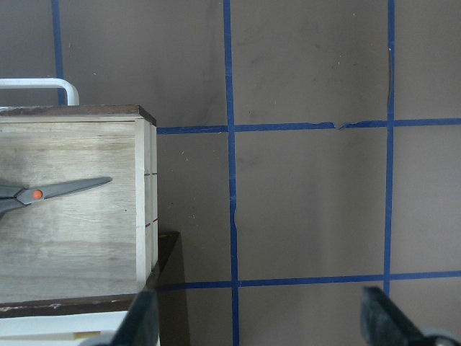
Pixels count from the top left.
[INFO] tool-frame move to the scissors at (15, 197): left by 255 millimeters, up by 9 millimeters and forward by 211 millimeters
